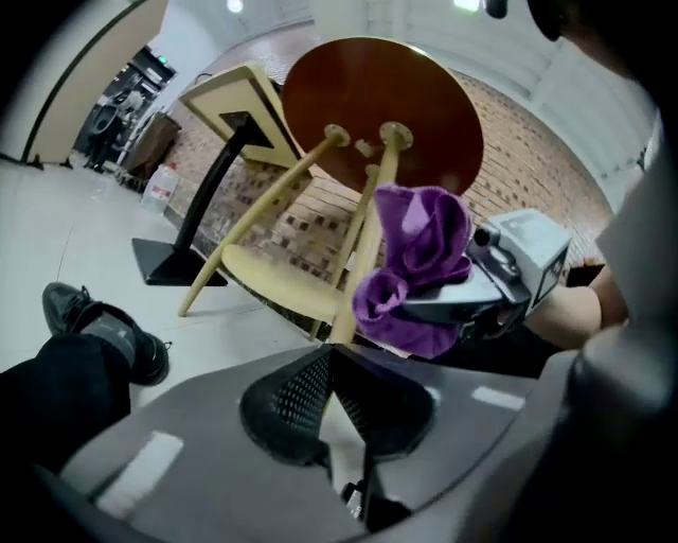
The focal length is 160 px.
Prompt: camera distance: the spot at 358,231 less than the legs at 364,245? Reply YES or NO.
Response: NO

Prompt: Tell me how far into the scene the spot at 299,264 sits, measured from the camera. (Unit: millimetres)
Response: 770 mm

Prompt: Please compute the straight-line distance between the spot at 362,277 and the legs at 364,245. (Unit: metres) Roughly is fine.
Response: 0.05 m

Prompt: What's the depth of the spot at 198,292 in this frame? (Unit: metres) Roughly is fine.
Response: 0.37 m

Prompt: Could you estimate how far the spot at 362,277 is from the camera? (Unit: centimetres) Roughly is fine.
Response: 24 cm

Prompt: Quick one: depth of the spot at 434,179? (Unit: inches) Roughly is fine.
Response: 15 in

